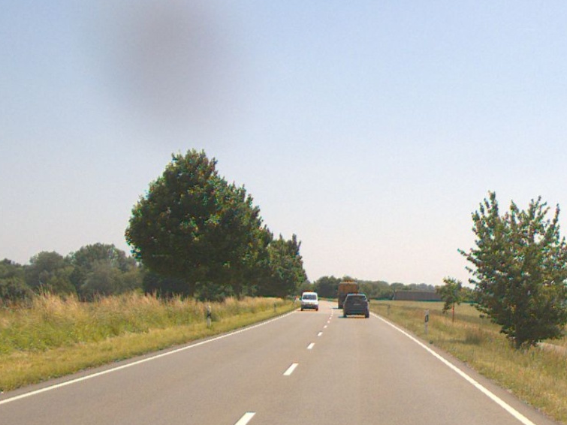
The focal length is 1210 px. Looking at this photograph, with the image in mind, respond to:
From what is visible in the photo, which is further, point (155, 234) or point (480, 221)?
point (155, 234)

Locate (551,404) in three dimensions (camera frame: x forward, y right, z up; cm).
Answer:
(1797, 405, -276)

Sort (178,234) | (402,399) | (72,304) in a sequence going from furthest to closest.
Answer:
(178,234) > (72,304) > (402,399)

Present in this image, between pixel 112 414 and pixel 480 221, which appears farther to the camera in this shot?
pixel 480 221

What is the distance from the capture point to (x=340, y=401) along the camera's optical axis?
58.7 feet

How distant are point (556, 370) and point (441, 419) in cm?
1206

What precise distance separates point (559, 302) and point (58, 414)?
30.7 m

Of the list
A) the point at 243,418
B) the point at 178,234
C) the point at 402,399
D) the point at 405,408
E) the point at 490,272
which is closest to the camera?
the point at 243,418

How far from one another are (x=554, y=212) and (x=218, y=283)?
81.1 feet

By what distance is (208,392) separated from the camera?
19.6m

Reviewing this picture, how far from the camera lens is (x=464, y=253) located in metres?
45.1

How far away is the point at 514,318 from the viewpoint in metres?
44.5

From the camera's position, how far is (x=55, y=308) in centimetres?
3407

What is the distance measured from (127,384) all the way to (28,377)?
6.01 feet

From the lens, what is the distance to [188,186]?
213 feet

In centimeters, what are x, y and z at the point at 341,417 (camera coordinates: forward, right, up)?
(1561, 74, -253)

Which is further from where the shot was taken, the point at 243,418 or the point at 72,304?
the point at 72,304

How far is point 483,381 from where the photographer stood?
22220mm

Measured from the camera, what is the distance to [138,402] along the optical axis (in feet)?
58.1

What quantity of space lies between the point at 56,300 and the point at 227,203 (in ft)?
103

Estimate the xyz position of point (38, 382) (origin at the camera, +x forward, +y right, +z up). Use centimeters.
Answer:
(2150, -427, -284)

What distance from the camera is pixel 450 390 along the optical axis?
20342mm

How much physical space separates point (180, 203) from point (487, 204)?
25841 millimetres
